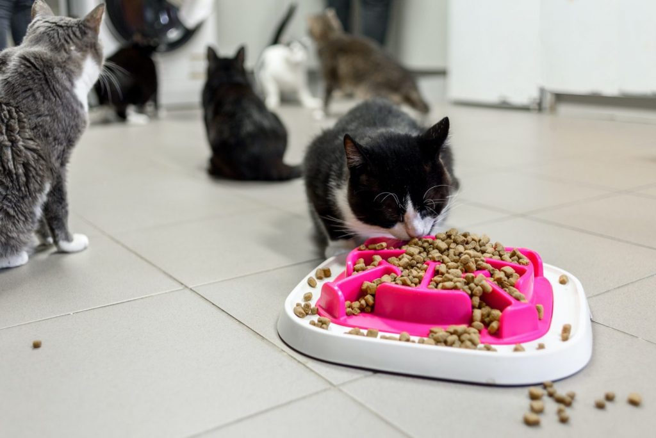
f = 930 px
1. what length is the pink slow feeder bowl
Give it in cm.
Around 29.0 cm
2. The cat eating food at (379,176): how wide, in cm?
Around 16.6 cm
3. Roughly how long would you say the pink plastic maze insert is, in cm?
Around 22.2 cm
